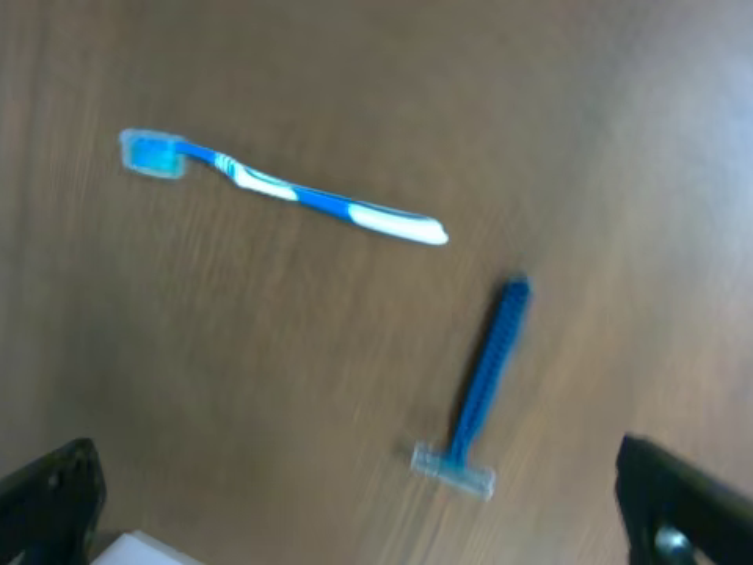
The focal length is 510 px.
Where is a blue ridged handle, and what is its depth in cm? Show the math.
Position in the image: (513, 305)
Edge pixels: (458, 462), (523, 276)
Span in the image = √((523 - 458)² + (462 - 276)²) = 197 px
Actual span ≈ 10.8 cm
Distance = focal length · actual span / span in the image = 510 · 10.8 / 197 = 28.0 cm
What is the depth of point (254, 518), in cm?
32.3
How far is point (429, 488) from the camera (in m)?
0.290
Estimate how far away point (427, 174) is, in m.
0.264
